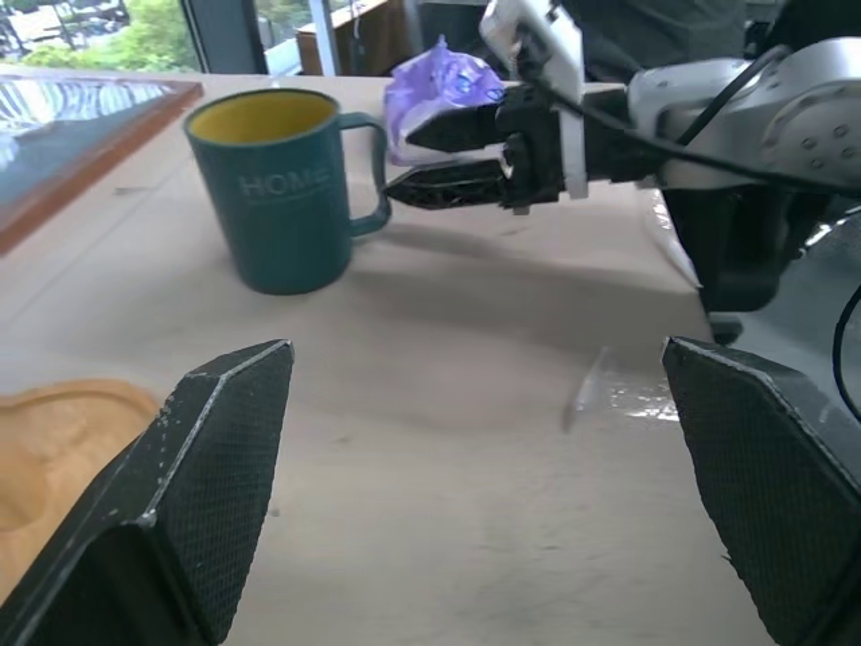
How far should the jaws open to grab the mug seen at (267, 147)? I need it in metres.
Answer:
0.105 metres.
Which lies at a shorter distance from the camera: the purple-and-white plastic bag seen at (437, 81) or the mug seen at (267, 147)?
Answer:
The mug.
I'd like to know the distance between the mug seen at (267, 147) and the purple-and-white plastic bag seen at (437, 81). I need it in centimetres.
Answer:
19.2 centimetres.
